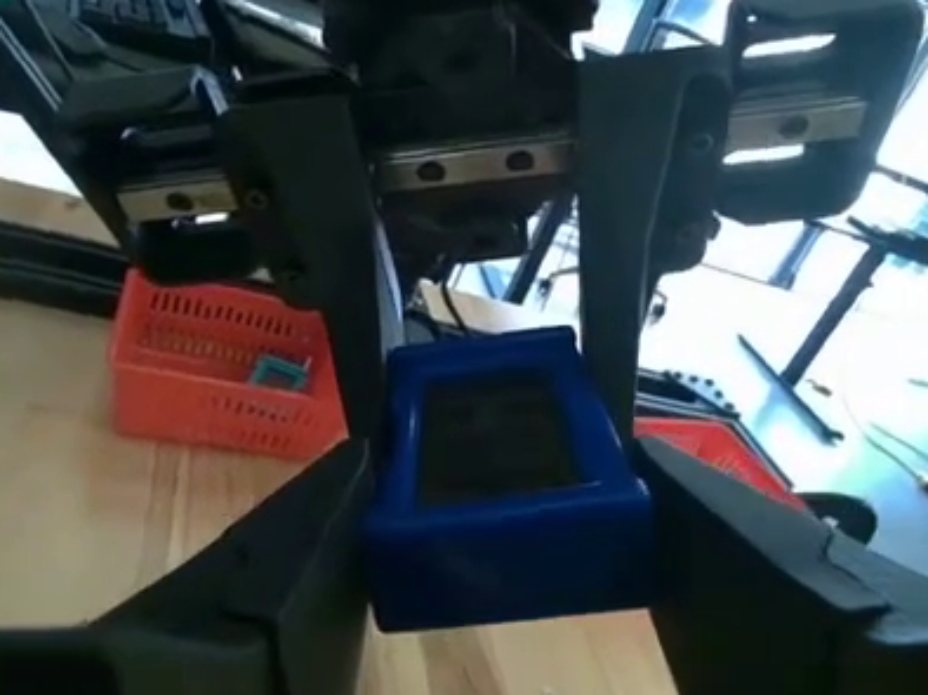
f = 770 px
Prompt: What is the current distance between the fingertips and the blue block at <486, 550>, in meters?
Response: 0.021 m.

